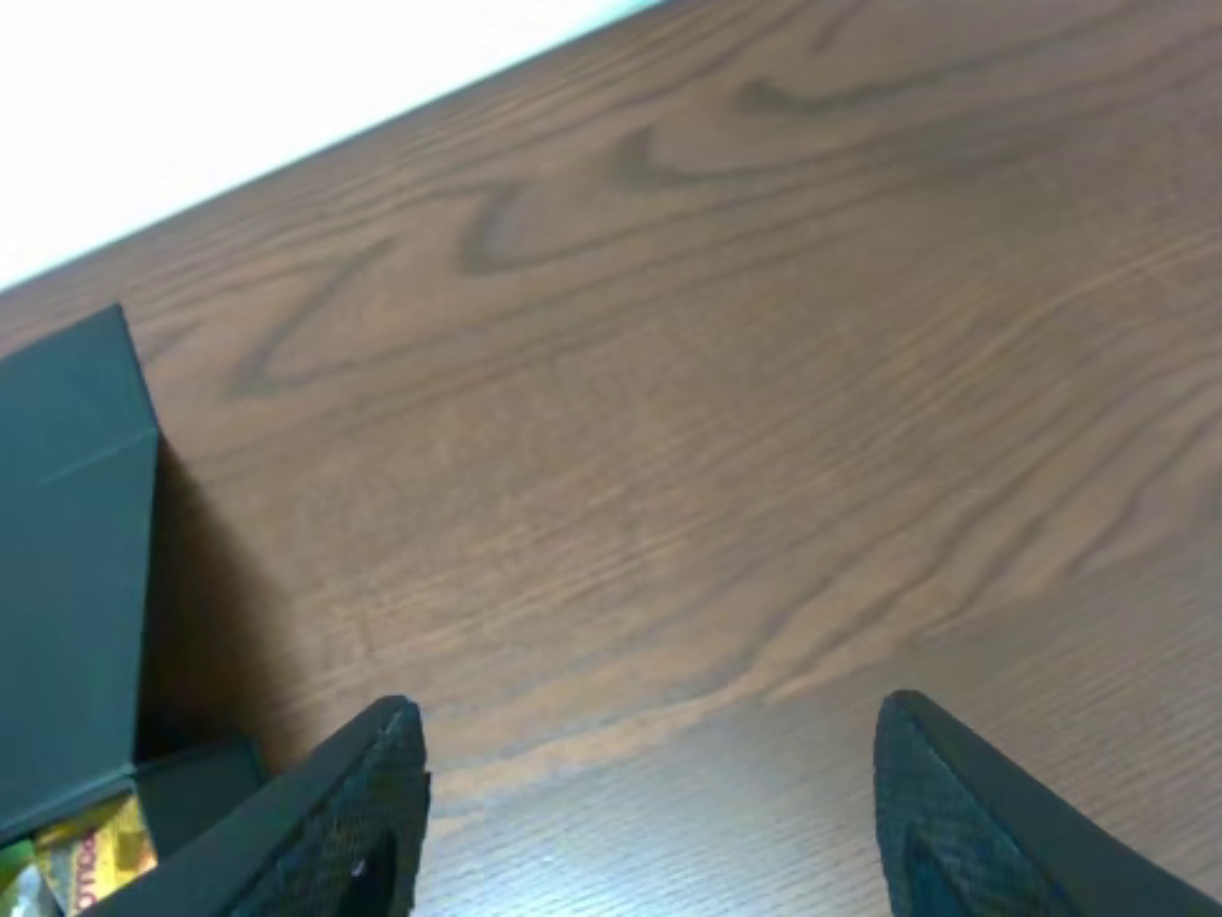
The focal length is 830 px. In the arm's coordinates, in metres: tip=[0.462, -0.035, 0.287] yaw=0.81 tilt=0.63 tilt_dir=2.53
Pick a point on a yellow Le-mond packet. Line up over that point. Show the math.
Yellow Le-mond packet: pixel (95, 849)
Going straight down, the gripper lands at: (711, 652)
Gap right in the image ≈ -0.277 m
Gap up in the image ≈ -0.088 m
Image right, in the arm's axes = (cos(yaw), sin(yaw)) = (cos(0.81), sin(0.81)) = (0.689, 0.724)
Image up, in the arm's axes = (-sin(yaw), cos(yaw)) = (-0.724, 0.689)
Move = gap right × image right + gap up × image up = -0.277 × (0.689, 0.724) + (-0.088) × (-0.724, 0.689) = (-0.127, -0.261) m
Target = tip + move = (0.462, -0.035) + (-0.127, -0.261) = (0.335, -0.296) m
Length of the move = √((-0.127)² + (-0.261)²) = 0.290 m
Lined up already (within 0.02 m)? 0.290 ≥ 0.02, so no
